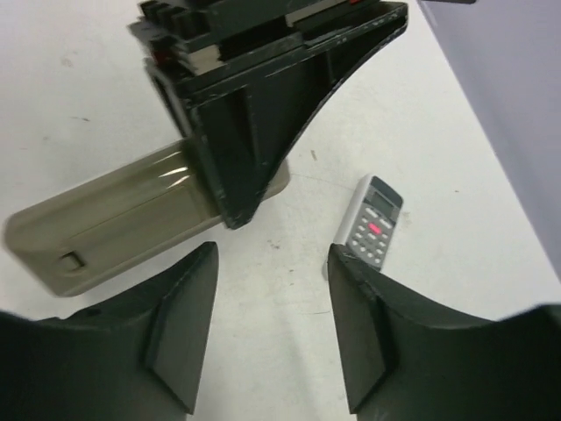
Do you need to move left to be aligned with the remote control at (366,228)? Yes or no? No.
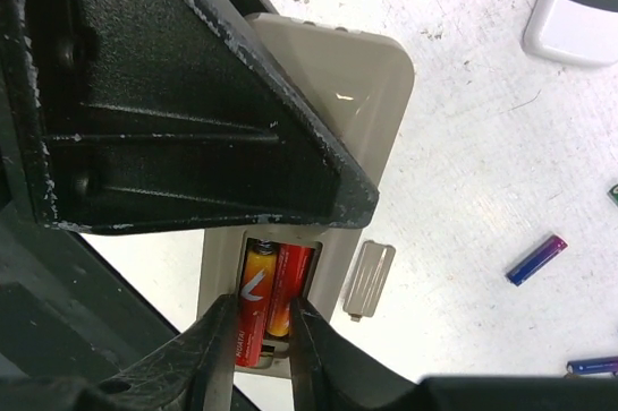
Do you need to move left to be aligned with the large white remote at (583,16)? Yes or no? No.
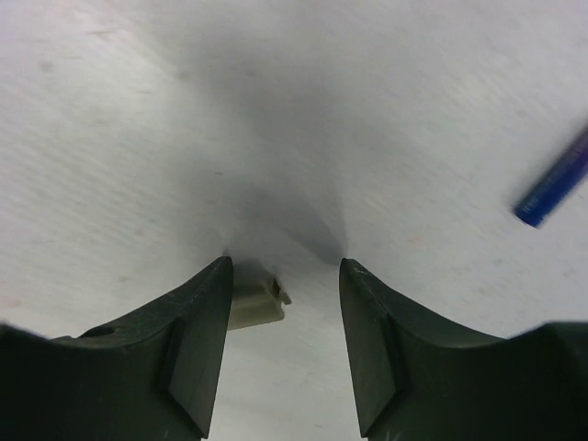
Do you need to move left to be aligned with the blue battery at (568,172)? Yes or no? No.
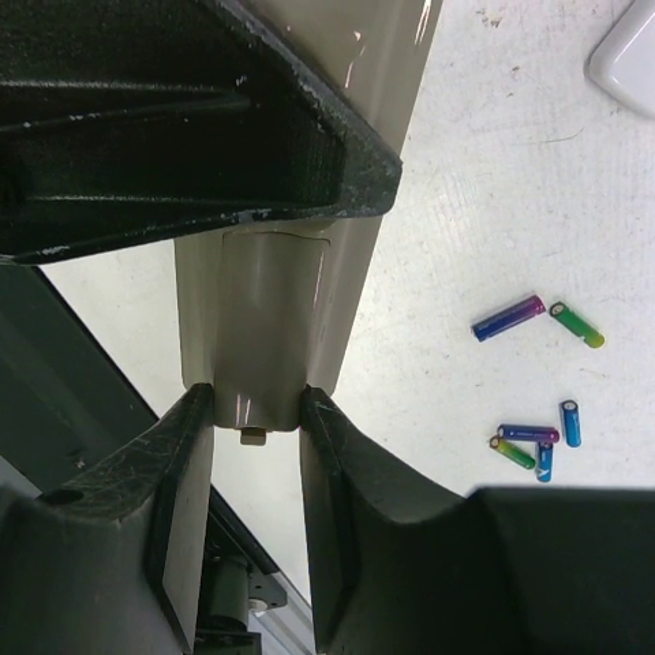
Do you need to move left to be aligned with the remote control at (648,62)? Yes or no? No.
